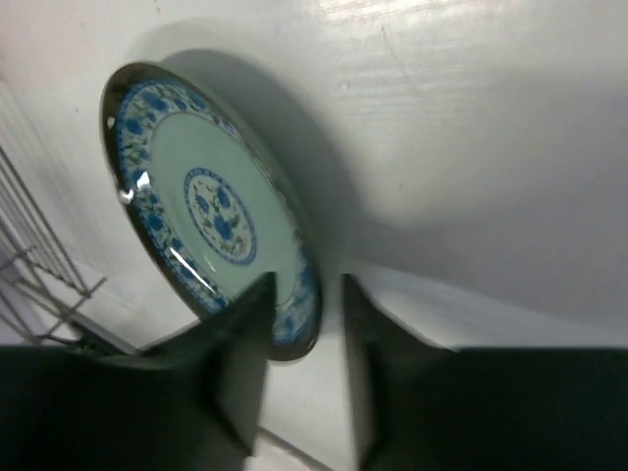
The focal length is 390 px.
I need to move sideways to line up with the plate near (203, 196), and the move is 2 in left.
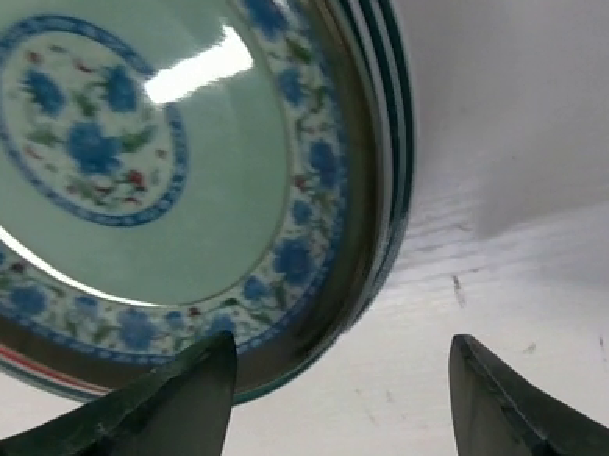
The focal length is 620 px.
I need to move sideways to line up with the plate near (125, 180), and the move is 2 in left.
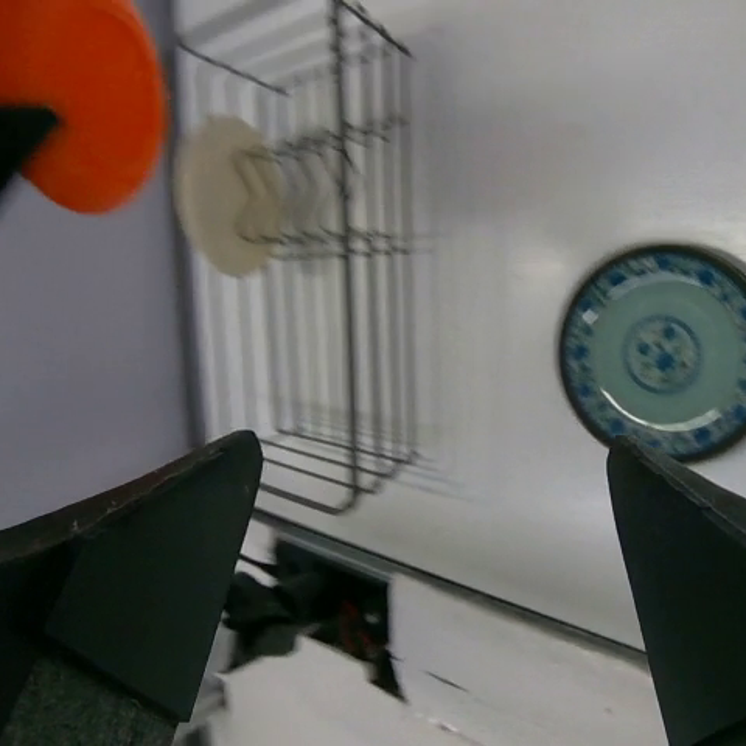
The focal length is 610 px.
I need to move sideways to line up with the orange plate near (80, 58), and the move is 8 in left.
